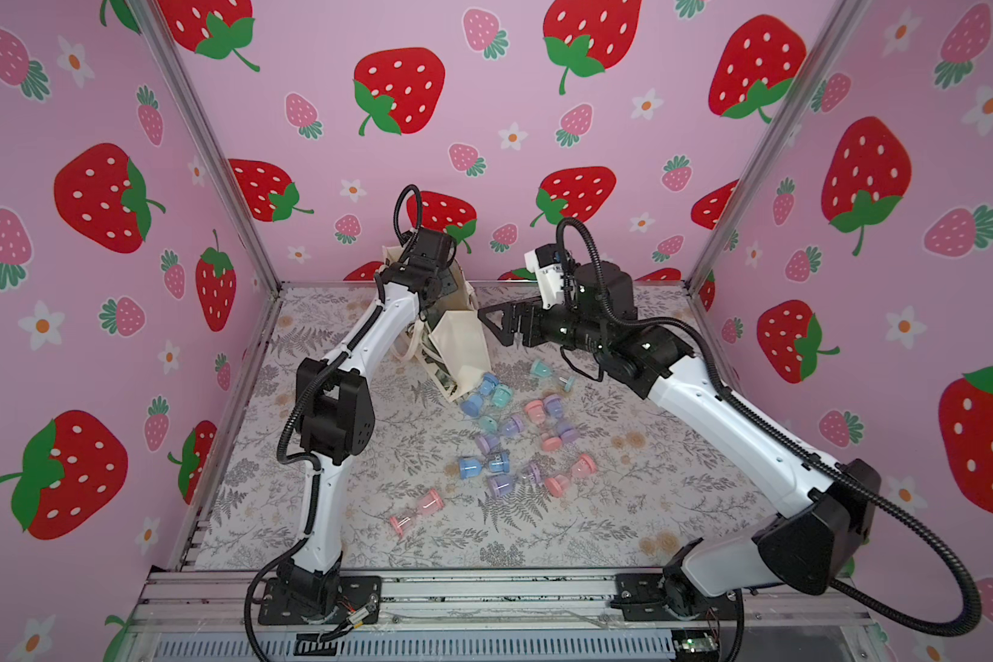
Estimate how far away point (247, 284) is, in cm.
116.1
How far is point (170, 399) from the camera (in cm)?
83.0
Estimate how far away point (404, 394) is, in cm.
101.7
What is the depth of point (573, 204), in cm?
108.5
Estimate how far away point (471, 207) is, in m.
1.09
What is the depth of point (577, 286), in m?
0.56
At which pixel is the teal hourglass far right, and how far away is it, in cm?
(568, 385), 99.6 cm
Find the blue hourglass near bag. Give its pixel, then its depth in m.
(488, 382), 1.010 m
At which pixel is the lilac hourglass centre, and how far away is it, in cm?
(500, 485), 84.7 cm
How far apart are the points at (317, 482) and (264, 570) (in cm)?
19.9
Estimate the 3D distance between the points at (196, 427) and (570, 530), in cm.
78.6
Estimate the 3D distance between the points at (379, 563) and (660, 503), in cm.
54.6
